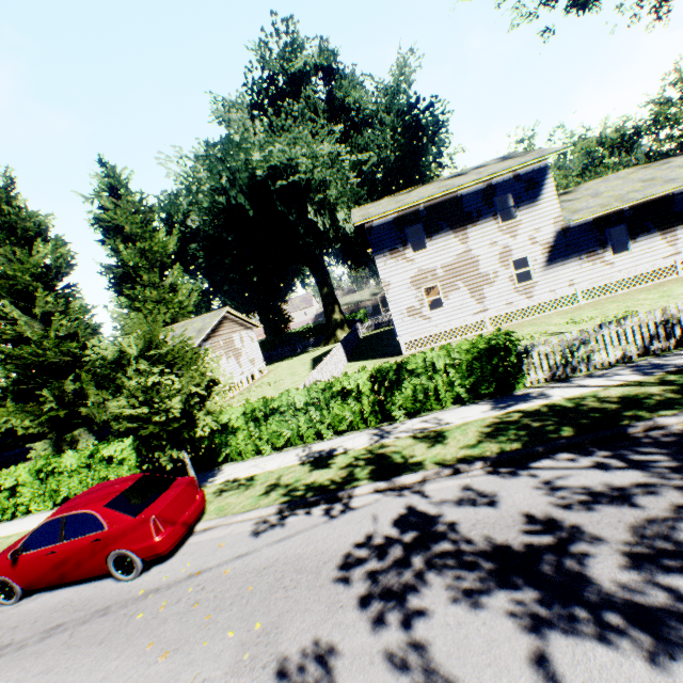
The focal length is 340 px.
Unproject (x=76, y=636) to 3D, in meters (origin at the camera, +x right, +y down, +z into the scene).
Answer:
(-4.48, 4.98, 5.77)

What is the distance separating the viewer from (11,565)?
7.17 metres

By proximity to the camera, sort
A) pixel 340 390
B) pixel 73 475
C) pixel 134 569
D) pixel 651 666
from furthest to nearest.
pixel 73 475, pixel 340 390, pixel 134 569, pixel 651 666

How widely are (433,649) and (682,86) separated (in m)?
75.9

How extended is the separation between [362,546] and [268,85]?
142 ft

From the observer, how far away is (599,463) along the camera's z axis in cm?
595

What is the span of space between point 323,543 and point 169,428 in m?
4.47

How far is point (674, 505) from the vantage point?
15.3 ft

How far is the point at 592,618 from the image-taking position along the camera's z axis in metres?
3.61

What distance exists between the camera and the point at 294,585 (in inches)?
212

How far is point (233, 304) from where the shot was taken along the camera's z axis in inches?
2603

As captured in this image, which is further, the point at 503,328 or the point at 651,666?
the point at 503,328

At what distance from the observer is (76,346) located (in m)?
20.6

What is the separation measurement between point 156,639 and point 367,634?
339 centimetres

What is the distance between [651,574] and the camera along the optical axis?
386cm

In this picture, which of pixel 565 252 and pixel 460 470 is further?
pixel 565 252

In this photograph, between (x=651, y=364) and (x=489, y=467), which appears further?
(x=651, y=364)

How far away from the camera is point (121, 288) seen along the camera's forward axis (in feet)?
95.3

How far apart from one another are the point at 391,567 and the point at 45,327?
24.8m

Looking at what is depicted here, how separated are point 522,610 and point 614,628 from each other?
2.77 feet

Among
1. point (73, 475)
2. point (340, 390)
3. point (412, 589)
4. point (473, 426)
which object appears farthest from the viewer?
point (73, 475)

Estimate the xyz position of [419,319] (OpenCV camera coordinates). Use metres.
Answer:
(4.63, -1.29, 20.14)

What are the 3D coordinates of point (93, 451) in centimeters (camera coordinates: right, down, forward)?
(-864, 385, 1189)
